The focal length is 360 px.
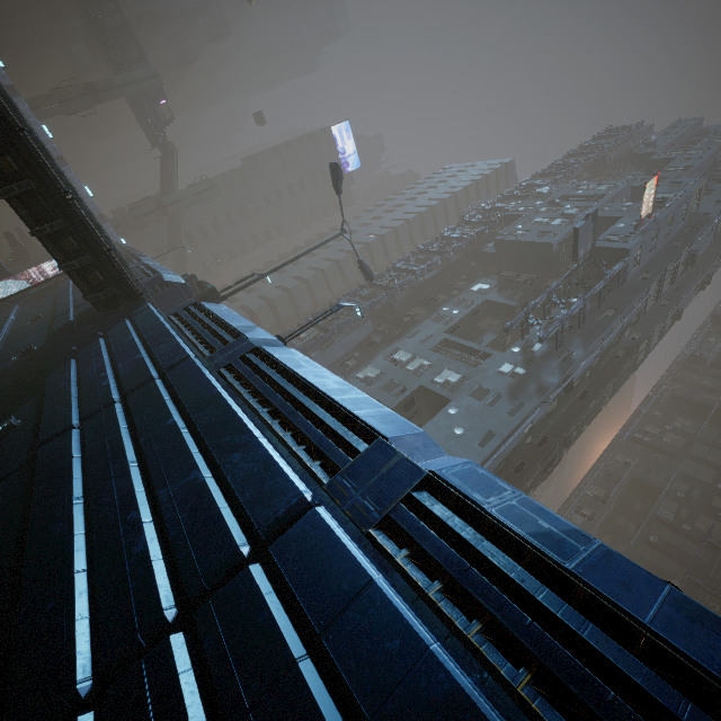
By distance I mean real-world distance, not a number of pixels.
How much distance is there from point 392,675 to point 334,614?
73 centimetres

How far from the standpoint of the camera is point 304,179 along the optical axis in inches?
3095

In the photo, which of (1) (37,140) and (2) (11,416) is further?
(1) (37,140)

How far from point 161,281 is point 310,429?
1671cm

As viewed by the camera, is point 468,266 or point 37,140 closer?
point 37,140

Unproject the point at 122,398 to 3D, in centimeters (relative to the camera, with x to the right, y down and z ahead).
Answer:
(-577, 91, 873)

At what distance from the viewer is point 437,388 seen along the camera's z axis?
2627cm

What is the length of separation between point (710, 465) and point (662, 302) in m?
20.1

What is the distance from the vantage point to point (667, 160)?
1724 inches

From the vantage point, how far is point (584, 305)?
26156mm

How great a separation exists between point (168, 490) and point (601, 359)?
30.3 meters

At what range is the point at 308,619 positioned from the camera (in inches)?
137

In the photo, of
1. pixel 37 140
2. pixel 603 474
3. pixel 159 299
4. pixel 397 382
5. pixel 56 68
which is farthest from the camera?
pixel 56 68

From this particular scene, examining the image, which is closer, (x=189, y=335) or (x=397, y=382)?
(x=189, y=335)

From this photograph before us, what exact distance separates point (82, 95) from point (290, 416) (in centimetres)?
5945

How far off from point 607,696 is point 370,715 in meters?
1.86

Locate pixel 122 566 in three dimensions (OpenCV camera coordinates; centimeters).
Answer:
(-304, 262, 460)

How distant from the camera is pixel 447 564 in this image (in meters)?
3.90

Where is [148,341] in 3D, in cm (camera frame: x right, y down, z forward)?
(-624, -55, 1059)

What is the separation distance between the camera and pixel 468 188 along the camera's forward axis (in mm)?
65438

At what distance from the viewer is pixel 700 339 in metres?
54.0

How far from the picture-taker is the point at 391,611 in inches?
131

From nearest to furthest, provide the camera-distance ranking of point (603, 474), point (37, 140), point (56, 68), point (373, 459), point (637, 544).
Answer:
point (373, 459) < point (37, 140) < point (637, 544) < point (603, 474) < point (56, 68)
